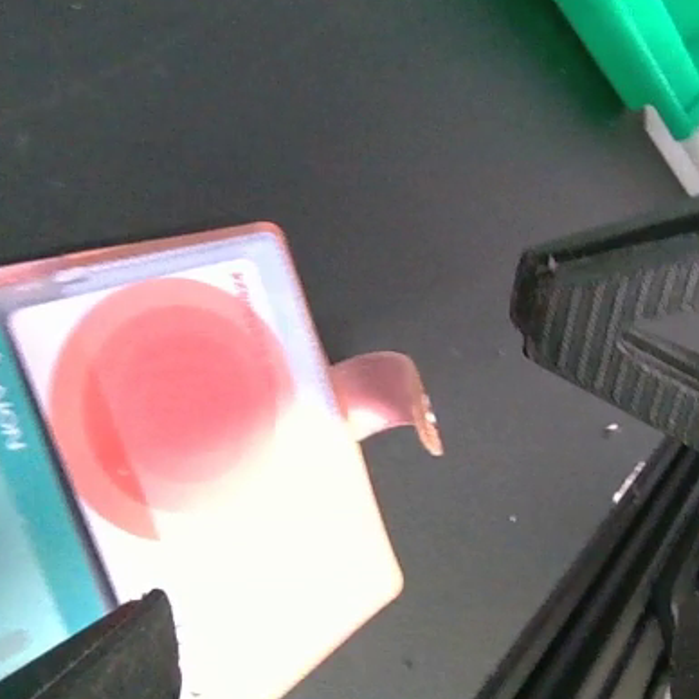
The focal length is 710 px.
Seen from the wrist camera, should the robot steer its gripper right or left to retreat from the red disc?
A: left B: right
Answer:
B
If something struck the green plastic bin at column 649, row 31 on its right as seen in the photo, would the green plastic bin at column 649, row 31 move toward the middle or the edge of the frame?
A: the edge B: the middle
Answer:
B
